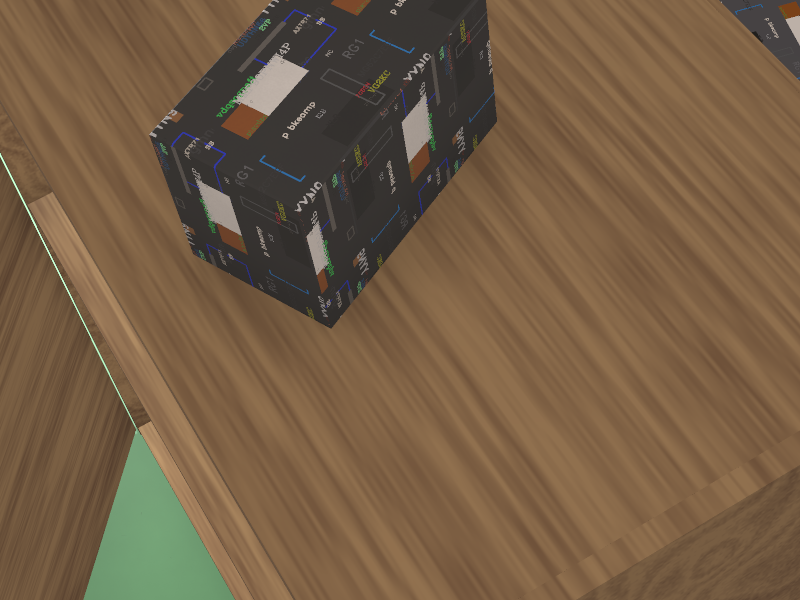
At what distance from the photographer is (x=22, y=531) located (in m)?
1.104

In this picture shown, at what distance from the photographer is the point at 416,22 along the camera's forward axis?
59.9 centimetres

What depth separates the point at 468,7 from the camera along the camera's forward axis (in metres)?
0.600

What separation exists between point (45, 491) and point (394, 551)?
618 mm

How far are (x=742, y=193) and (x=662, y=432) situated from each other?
0.109 meters

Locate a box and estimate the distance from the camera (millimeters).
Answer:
(327, 140), 573 millimeters

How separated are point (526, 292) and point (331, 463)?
0.099 m

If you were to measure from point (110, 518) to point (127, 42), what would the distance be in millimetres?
626

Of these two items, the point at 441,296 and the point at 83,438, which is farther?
the point at 83,438

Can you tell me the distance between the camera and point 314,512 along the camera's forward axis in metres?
0.580

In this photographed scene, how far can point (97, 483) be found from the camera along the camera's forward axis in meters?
1.231

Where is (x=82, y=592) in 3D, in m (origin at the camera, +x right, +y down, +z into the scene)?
(-0.235, 0.216, 1.223)

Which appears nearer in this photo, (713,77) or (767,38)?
(713,77)

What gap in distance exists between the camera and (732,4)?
2677 mm

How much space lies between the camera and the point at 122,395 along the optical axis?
125.1 centimetres

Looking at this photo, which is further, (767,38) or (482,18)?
(767,38)

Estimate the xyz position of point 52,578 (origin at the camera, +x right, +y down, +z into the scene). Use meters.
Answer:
(-0.244, 0.196, 1.163)

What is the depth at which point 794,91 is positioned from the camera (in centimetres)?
66.0
